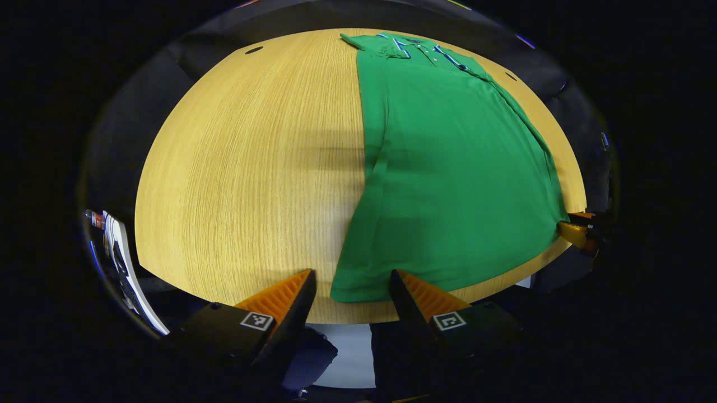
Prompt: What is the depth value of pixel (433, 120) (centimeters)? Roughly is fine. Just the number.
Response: 16

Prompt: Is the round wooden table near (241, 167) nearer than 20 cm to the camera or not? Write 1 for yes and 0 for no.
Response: 1

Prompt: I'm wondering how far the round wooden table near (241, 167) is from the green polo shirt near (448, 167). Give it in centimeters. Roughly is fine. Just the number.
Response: 19

